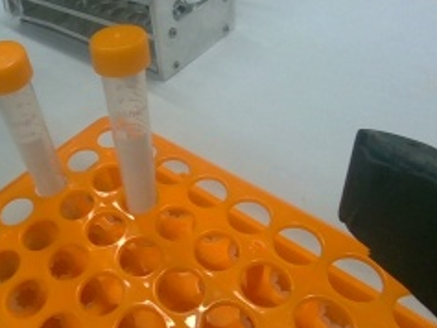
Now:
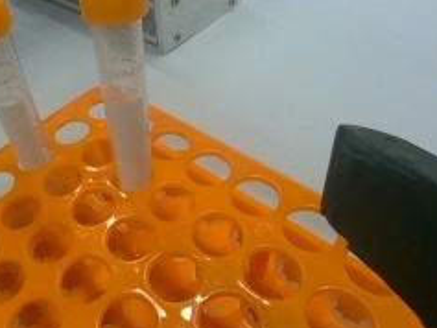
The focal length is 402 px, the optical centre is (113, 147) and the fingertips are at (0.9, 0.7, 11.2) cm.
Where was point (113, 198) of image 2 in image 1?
[122, 220]
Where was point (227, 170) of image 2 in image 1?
[224, 192]
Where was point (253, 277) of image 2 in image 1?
[250, 288]
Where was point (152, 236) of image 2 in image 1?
[158, 254]
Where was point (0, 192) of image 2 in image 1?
[21, 217]
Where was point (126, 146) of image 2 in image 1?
[133, 174]
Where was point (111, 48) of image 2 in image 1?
[118, 91]
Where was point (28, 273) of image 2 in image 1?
[50, 290]
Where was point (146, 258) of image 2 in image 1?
[154, 274]
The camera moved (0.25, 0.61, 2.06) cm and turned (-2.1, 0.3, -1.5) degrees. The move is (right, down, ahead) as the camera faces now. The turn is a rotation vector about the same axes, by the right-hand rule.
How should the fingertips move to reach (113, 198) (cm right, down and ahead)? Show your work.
In image 1: (122, 220)
Lens distortion: small
With the camera's turn undone = (122, 220) rotated by (2.1, -0.3, 1.5) degrees = (118, 205)
Shift in y = 205 - 198 = 7 px, too small to triangulate
Depth ~ 16.6 cm
Right of the camera = (x - centre x) * depth / focal length = (113 - 113) * 16.6 / 402 = 0.0 cm
Down from the camera = (y - centre y) * depth / focal length = (198 - 147) * 16.6 / 402 = 2.1 cm
Offset = (right, down, depth) - fingertips = (0.0, 2.1, 16.6) - (0.9, 0.7, 11.2) = (-0.9, 1.4, 5.4) cm
Between the fingers? no
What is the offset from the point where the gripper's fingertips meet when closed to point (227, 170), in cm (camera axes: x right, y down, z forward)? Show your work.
In image 1: (224, 192)
Lens distortion: small
With the camera's turn undone = (224, 192) rotated by (2.1, -0.3, 1.5) degrees = (220, 180)
Shift in y = 180 - 170 = 10 px
Pixels from centre = 180 - 147 = 33 px
Depth = (focal length * move down - pixels from centre * move ahead) / shift = (402 * 0.61 - 33 * 2.06) / 10 = (245.22 - 67.98) / 10 = 177.24 / 10 = 17.7 cm
Right of the camera = (x - centre x) * depth / focal length = (227 - 113) * 17.7 / 402 = 5.0 cm
Down from the camera = (y - centre y) * depth / focal length = (170 - 147) * 17.7 / 402 = 1.0 cm
Offset = (right, down, depth) - fingertips = (5.0, 1.0, 17.7) - (0.9, 0.7, 11.2) = (4.1, 0.3, 6.5) cm
Between the fingers? no
